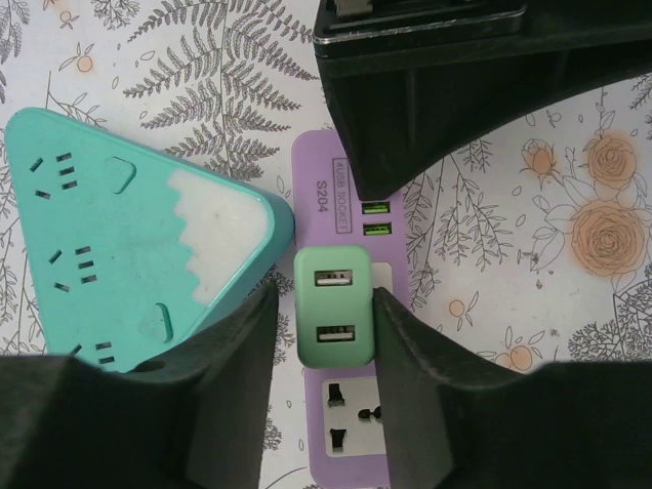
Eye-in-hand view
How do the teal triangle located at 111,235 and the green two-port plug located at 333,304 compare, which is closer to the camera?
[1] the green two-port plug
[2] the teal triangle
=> [1]
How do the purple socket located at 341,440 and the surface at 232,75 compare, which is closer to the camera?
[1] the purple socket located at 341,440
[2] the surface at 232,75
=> [1]
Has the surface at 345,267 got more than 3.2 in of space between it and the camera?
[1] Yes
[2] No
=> [1]
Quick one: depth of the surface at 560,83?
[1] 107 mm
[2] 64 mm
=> [1]
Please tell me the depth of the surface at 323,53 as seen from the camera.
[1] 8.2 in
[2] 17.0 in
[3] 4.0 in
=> [3]
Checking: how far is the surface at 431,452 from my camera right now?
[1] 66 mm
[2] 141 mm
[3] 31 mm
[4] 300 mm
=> [1]
